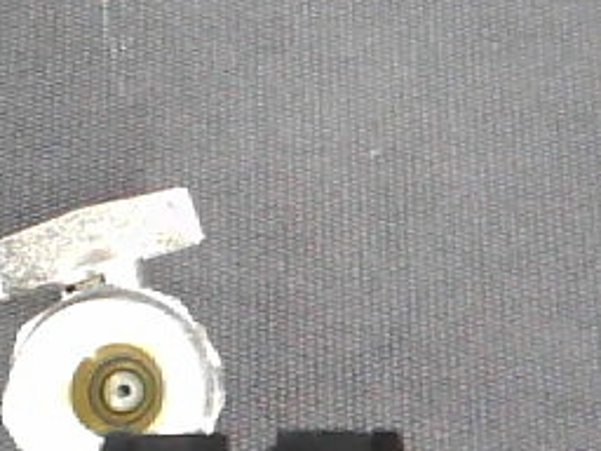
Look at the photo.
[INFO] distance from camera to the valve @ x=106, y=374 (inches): 8.6
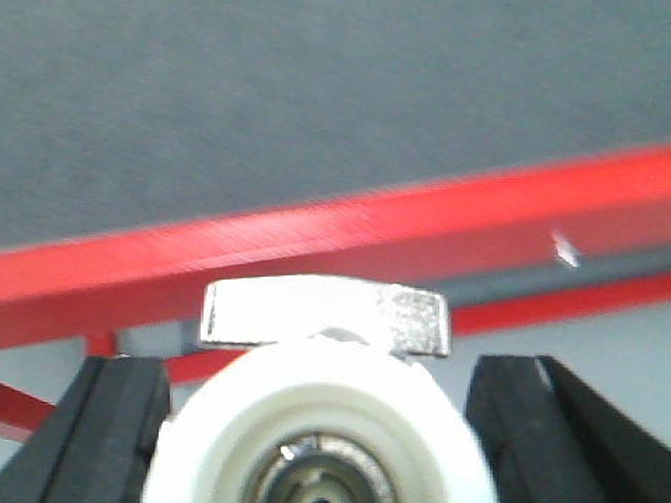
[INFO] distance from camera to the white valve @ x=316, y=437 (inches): 3.7
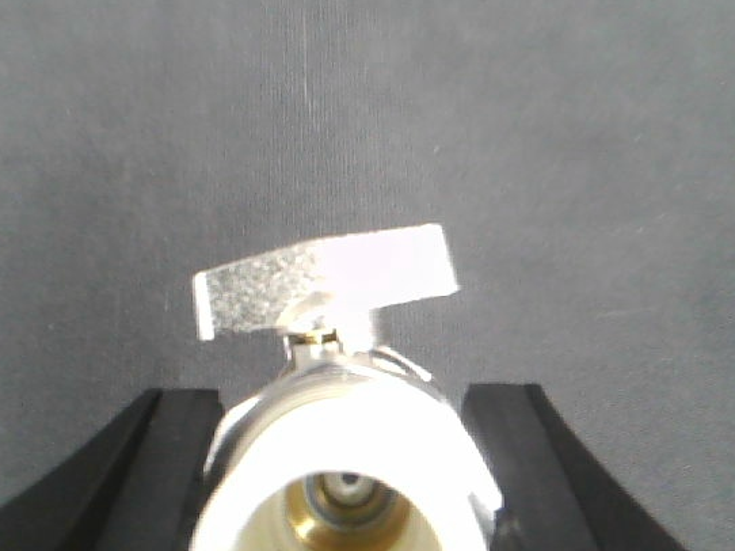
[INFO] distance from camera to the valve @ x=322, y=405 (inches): 3.8
